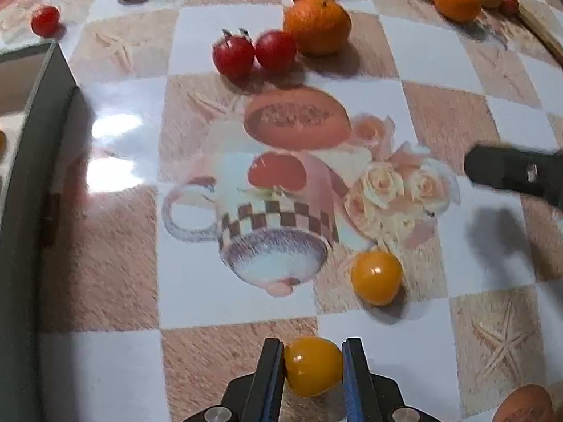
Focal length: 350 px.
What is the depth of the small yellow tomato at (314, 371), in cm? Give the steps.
Physical size ≈ 2.1 cm
Endpoints: (309, 336), (318, 395)
Size in pixels = √((318 − 309)² + (395 − 336)²) = 60 px
Distance = focal length × physical size / size in pixels = 350 × 2.1 / 60 = 12.2 cm
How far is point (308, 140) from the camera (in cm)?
16.4
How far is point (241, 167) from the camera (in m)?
0.154
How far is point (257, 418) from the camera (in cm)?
7.4
